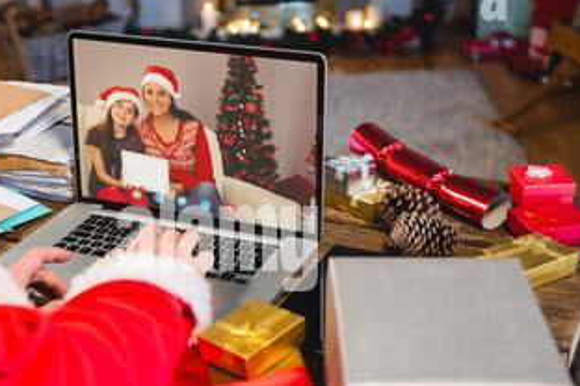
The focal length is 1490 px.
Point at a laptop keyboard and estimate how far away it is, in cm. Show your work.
Position in the image: (121, 232)
Opposite edges: (69, 232), (264, 260)
Apparent span = √((264 − 69)² + (260 − 232)²) = 197 px
Physical span ≈ 26.5 cm
Distance from the camera = focal length × physical span / apparent span = 1490 × 26.5 / 197 = 200.4 cm
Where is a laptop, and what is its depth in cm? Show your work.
Position in the image: (242, 188)
Opposite edges: (75, 110), (320, 210)
Apparent span = √((320 − 75)² + (210 − 110)²) = 265 px
Physical span ≈ 35.3 cm
Distance from the camera = focal length × physical span / apparent span = 1490 × 35.3 / 265 = 198.5 cm
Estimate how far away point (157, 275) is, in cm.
168.4
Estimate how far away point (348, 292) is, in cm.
157.7
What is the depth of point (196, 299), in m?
1.700
